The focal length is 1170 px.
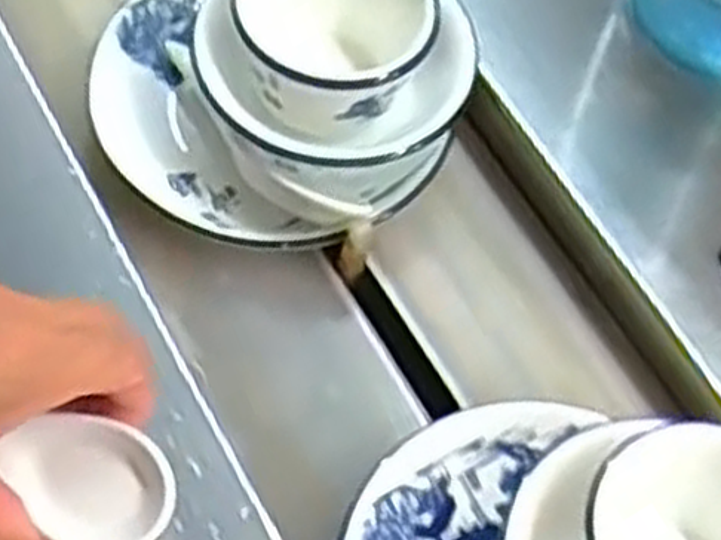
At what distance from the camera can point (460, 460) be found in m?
0.427

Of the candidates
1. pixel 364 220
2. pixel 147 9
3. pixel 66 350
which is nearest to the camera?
pixel 66 350

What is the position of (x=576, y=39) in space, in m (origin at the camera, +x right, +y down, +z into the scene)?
(0.100, -0.107, 0.558)

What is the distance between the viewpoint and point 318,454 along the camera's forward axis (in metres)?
0.439

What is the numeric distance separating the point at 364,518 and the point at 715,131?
26.9 cm

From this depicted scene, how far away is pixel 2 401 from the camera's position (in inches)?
13.09

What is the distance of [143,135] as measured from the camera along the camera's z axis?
1.610 ft

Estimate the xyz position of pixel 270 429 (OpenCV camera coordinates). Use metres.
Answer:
(-0.034, 0.061, 0.447)

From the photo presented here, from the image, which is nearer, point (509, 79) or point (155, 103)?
point (155, 103)

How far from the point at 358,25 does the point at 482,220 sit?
0.096 meters

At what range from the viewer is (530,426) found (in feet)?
1.433

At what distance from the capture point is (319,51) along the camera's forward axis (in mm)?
498

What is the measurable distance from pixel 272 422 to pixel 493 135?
14.7 centimetres

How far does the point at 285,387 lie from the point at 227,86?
120 mm

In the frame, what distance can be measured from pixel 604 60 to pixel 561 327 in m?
0.139

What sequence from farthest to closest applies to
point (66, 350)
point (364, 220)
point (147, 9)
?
1. point (147, 9)
2. point (364, 220)
3. point (66, 350)

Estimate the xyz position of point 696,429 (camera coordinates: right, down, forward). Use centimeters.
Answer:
(10.7, 5.1, 38.1)

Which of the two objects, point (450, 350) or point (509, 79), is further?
point (509, 79)

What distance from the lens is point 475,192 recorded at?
493 mm

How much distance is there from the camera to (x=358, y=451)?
0.437 meters

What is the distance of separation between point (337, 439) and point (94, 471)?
10.3cm

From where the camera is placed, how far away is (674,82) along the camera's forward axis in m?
0.546

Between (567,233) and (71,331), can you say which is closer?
(71,331)
